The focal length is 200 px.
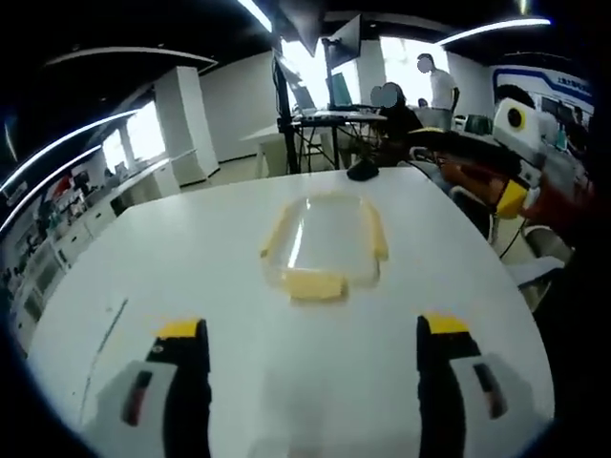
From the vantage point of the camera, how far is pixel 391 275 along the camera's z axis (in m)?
0.212

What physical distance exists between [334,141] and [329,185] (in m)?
1.100

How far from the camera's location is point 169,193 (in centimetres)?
229.2

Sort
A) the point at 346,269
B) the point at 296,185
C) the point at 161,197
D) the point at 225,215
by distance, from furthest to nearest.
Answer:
1. the point at 161,197
2. the point at 296,185
3. the point at 225,215
4. the point at 346,269

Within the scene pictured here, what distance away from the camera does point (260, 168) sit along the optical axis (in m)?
2.100

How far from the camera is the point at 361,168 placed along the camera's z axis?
0.457 metres

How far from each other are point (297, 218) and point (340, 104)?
1.217 m

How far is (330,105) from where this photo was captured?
4.056 ft

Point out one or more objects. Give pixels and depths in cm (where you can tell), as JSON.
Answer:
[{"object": "clear storage box", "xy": [322, 242]}, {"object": "white table", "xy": [191, 258], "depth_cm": 29.1}]

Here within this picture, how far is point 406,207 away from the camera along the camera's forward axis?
1.065ft

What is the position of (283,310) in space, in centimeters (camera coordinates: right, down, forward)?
(-2.8, 8.6, 19.6)

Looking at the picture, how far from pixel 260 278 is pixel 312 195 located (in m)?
0.227

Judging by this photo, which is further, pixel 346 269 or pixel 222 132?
pixel 222 132

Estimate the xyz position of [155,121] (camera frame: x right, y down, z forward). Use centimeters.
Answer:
(-387.0, -266.2, 337.2)

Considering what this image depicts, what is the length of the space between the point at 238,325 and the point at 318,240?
15.7cm

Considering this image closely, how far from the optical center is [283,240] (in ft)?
0.958

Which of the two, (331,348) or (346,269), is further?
(346,269)

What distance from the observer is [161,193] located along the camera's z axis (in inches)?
84.05
